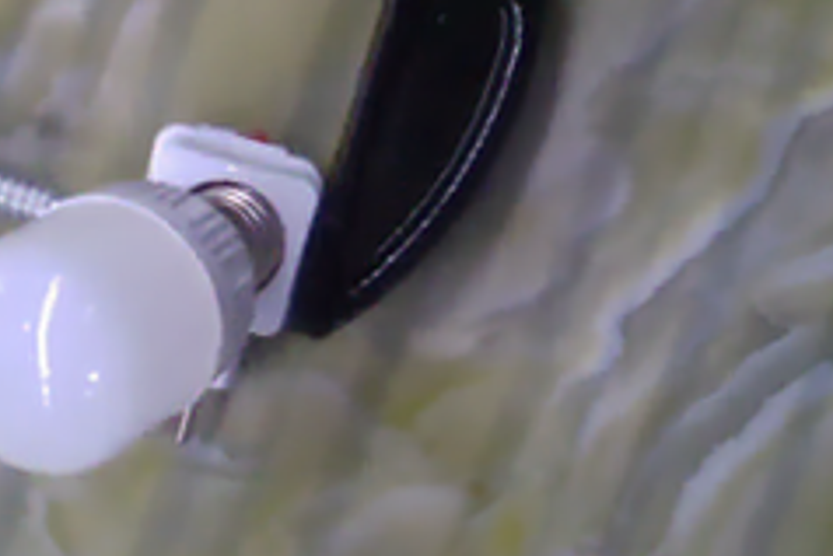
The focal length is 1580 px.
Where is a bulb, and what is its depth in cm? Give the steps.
Location: (92, 309)
Edge pixels: (39, 220), (150, 427)
Apparent size = sqrt((150 - 39)^2 + (427 - 220)^2) = 235 px
Real size: about 4.5 cm
Distance = focal length * real size / apparent size = 1580 * 4.5 / 235 = 30.3 cm
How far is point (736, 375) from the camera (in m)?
0.436
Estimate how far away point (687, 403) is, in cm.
43.5
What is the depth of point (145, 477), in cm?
41.5
